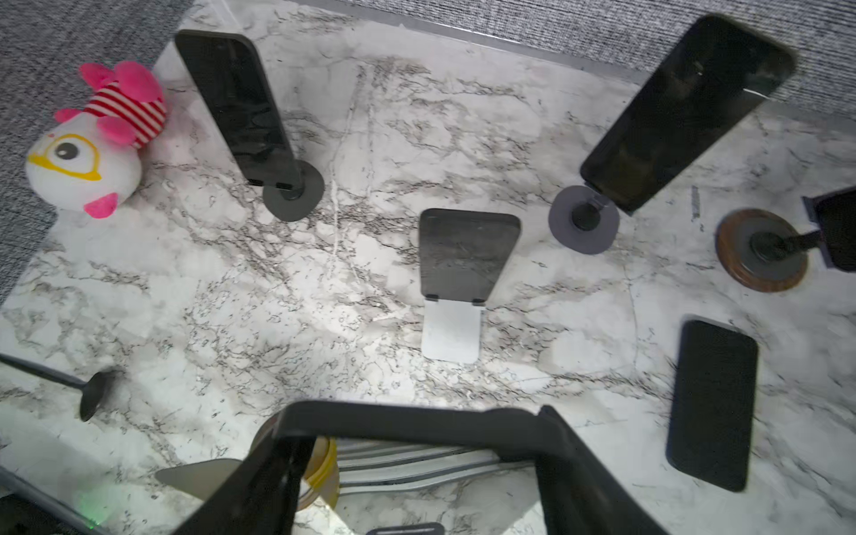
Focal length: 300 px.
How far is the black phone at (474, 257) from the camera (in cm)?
23.8
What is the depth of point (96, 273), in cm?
40.1
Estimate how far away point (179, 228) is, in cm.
41.0
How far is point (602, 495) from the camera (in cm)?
6.1
